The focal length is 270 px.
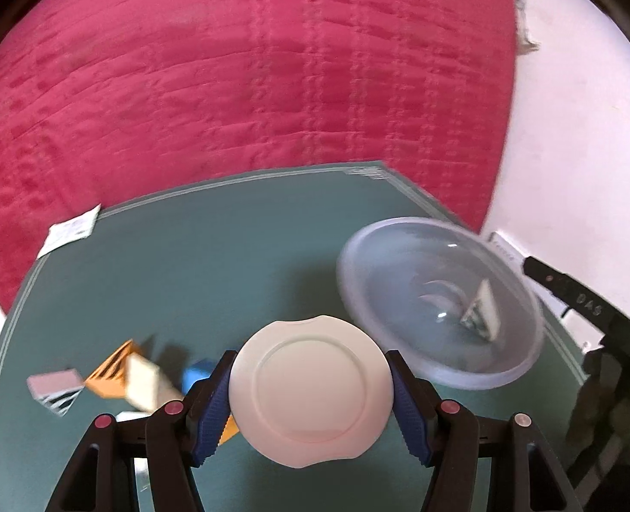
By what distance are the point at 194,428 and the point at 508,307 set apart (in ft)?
1.02

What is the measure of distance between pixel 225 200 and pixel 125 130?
267 millimetres

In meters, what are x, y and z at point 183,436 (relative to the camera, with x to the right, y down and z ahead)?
(-0.041, 0.055, 0.060)

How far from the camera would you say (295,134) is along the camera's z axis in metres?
0.50

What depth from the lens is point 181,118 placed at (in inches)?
16.02

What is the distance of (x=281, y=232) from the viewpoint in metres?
0.34

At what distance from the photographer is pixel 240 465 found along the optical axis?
130 mm

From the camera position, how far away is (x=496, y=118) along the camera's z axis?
1.954 feet

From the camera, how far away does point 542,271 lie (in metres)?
0.16

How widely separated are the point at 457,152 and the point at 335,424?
765 mm

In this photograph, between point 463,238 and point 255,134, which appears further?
point 255,134

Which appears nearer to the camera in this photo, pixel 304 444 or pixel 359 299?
pixel 304 444

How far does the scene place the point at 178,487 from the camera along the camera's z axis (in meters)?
0.04

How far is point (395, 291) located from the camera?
0.855 feet

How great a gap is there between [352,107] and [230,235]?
0.38 m

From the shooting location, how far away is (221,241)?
32.5 centimetres

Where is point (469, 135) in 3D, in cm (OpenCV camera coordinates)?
(43.5, -35.6, 61.0)

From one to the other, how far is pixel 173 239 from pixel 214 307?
0.494 feet

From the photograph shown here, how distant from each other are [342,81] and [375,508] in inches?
24.76

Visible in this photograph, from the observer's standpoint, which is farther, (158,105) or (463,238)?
(158,105)

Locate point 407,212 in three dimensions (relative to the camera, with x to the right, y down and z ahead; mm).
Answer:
(147, -72, 405)

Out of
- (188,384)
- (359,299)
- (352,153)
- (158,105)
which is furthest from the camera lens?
(352,153)

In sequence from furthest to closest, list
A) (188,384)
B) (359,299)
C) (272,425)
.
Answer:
(359,299), (188,384), (272,425)
